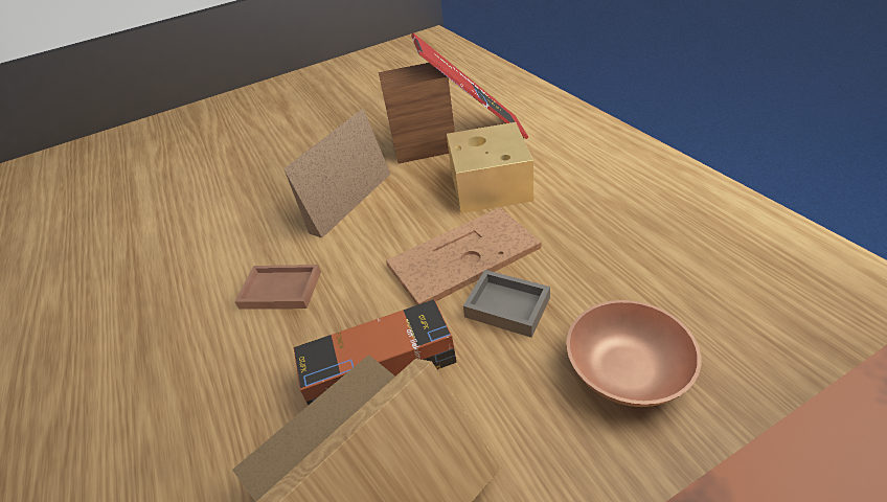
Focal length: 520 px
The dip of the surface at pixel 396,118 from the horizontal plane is 90°.
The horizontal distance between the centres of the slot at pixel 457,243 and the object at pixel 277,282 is 0.21 m.
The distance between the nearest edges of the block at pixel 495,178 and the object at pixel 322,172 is 0.09 m.
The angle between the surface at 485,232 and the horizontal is 1°.
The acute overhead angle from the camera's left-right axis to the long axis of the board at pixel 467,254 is 30°.
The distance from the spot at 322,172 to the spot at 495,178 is 0.22 m.
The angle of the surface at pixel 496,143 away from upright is 90°.
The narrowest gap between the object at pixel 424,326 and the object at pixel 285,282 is 0.09 m.
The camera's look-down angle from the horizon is 42°.
